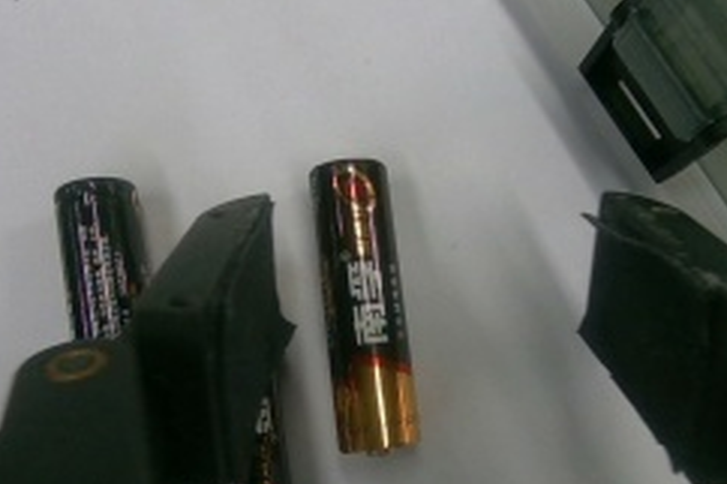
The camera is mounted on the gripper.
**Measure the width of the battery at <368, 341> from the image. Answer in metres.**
About 0.013 metres.

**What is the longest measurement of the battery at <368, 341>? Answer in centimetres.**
Approximately 5.1 centimetres.

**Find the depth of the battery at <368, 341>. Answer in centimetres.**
Its depth is about 11.0 centimetres.

